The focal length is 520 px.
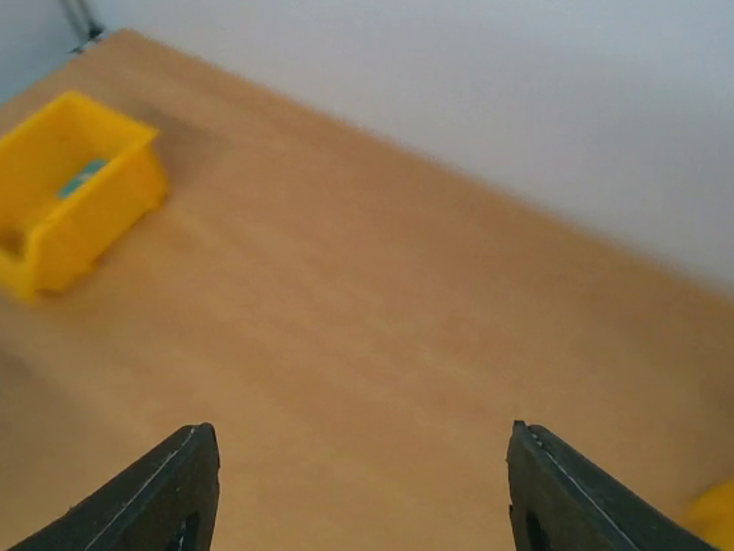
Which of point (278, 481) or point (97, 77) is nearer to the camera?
point (278, 481)

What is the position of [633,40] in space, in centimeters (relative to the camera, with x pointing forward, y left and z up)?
(35.9, -18.5, 16.3)

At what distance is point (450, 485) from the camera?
1.239 ft

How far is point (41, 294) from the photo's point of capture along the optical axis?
0.441m

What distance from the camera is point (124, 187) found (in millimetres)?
467

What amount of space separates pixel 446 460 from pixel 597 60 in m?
0.315

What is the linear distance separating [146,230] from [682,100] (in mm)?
468

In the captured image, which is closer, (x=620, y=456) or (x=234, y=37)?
(x=620, y=456)

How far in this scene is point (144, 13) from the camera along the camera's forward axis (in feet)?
2.088

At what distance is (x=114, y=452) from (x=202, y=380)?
0.266 ft

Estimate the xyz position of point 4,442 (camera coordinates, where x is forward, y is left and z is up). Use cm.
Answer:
(39.3, 27.7, -12.8)

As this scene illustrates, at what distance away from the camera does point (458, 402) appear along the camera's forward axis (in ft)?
1.346

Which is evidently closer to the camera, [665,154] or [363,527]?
[363,527]

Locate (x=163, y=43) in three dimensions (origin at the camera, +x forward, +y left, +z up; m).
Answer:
(0.663, 0.263, 0.300)

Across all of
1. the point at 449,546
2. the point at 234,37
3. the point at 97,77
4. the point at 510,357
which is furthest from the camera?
the point at 97,77

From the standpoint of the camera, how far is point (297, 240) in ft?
1.630

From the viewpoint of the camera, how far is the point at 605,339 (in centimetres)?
44.0

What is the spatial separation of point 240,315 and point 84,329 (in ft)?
0.444

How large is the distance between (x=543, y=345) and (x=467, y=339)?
6.3cm

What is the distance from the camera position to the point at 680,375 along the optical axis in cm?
42.3

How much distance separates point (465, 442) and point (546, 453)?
331 millimetres

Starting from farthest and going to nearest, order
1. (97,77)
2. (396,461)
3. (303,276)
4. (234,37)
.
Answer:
(97,77)
(234,37)
(303,276)
(396,461)

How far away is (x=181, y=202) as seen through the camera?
52.3 centimetres
